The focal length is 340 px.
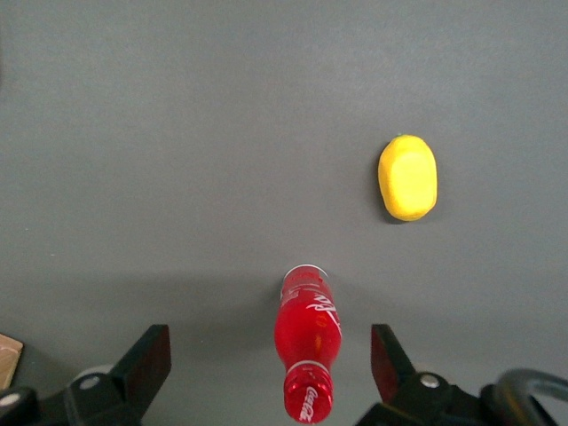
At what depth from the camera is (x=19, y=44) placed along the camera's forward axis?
343 mm

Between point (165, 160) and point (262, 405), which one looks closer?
point (165, 160)

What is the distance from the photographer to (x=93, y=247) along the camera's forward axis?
368mm

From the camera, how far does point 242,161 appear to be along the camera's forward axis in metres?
0.353

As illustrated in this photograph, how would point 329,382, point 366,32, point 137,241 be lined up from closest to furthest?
point 329,382, point 366,32, point 137,241

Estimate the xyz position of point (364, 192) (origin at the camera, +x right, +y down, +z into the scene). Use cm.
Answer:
(7.9, -2.2, 35.5)

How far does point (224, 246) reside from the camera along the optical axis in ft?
1.198

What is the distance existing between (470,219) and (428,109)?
12.3cm

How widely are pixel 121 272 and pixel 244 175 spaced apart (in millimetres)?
172

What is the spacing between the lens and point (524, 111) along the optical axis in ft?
1.121

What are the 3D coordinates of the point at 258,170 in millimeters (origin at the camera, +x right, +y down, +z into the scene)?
(-31, -44, 354)

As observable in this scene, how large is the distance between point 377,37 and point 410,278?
24.9cm

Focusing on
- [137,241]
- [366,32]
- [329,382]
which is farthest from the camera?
[137,241]

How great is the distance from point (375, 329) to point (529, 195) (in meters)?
0.311

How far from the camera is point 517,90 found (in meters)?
0.339

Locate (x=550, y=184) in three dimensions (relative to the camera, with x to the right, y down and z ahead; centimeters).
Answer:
(27.1, -3.0, 35.1)

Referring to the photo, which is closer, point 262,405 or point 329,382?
point 329,382

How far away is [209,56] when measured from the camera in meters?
0.341

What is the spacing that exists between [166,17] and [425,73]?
0.264m

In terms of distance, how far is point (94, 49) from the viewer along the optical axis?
34.2cm

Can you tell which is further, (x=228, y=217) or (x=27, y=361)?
(x=27, y=361)

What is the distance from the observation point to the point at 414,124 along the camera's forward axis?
345 mm

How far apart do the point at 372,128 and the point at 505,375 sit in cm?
30.7
